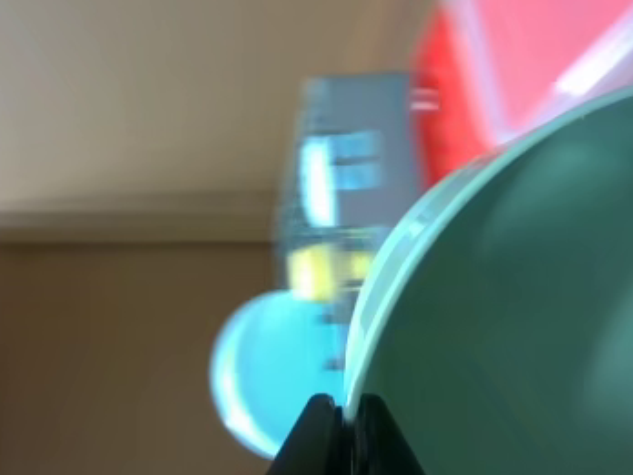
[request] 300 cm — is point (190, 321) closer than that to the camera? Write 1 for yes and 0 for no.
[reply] 1
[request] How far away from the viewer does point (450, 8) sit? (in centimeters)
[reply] Point (450, 8) sits about 45.4 cm away.
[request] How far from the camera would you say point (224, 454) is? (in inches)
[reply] Its depth is about 44.2 in.
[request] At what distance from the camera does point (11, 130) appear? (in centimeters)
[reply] The camera is 92.2 cm from point (11, 130).
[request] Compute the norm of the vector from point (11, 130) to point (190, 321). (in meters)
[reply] Somewhere around 0.493 m.
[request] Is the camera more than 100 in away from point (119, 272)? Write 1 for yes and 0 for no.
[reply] 0
